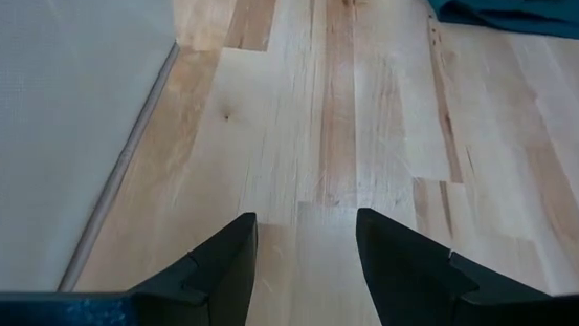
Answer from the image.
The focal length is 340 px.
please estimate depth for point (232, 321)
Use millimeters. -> 71mm.
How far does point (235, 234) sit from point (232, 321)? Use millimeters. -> 20mm.
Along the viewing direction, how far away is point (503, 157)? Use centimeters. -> 28.5cm.
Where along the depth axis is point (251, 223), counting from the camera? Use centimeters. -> 9.1cm.
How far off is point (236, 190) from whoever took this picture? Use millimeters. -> 247mm.
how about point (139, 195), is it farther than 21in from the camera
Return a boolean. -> False
